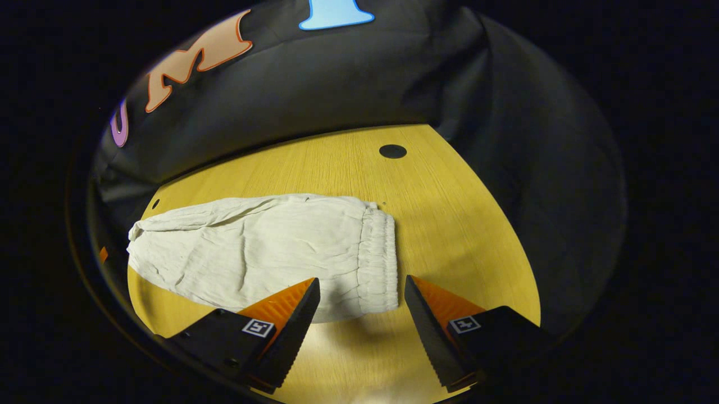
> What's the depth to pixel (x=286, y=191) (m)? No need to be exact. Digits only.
0.29
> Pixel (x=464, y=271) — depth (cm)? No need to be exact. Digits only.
17
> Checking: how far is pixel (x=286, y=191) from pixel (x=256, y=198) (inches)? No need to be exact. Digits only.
2
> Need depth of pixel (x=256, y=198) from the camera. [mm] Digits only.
257
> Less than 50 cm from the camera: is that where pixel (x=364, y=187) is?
yes
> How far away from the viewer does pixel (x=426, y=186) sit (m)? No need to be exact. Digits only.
0.26
